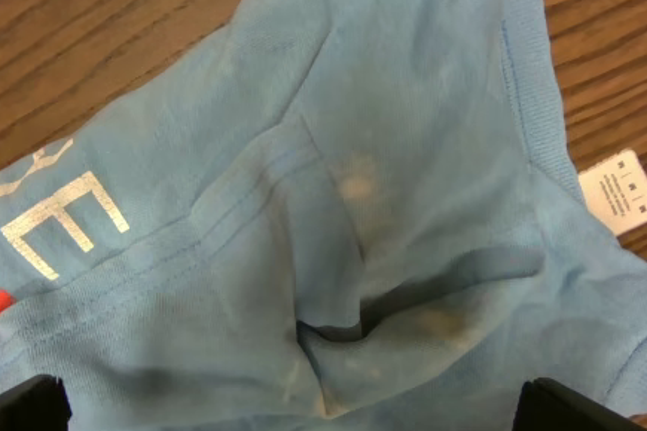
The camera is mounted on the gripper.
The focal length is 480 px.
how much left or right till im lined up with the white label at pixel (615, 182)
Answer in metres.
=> right: 0.114 m
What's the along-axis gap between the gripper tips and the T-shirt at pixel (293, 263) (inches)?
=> roughly 2.6 in
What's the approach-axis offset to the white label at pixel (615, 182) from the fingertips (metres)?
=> roughly 0.090 m
